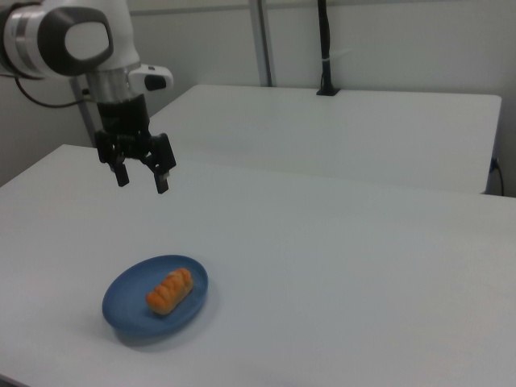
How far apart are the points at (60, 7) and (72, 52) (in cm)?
6.0
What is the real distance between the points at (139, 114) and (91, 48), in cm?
14.1
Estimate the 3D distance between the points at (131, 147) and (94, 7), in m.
0.220
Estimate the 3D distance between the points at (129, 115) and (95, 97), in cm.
5.7
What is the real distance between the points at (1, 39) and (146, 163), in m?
0.269
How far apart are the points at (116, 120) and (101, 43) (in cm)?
13.2
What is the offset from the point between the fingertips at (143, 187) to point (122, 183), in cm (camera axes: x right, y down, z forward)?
-4.2, -0.7, 1.3
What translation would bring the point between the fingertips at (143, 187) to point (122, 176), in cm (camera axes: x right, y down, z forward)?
-4.1, -2.0, 1.1
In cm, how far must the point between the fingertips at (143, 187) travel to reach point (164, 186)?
5.8
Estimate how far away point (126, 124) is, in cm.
77.1
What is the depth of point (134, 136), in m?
0.797
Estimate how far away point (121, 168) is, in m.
0.870
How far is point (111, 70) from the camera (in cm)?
72.6
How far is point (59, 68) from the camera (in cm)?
64.5
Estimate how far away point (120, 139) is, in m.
0.817
